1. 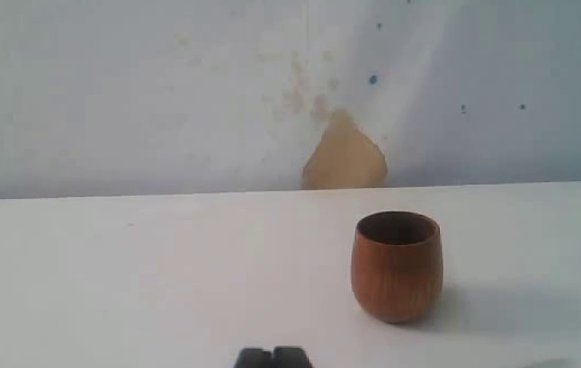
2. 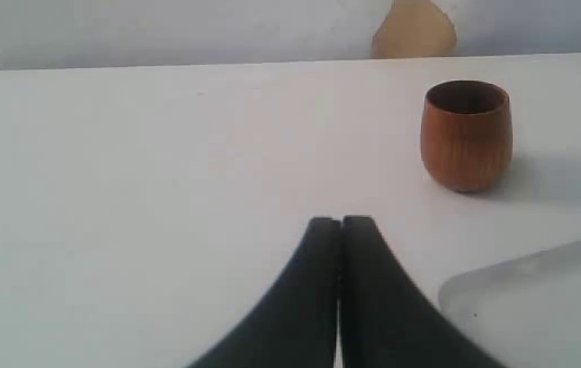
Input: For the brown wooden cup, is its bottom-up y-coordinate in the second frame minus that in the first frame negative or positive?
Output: positive
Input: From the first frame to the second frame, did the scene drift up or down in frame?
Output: up
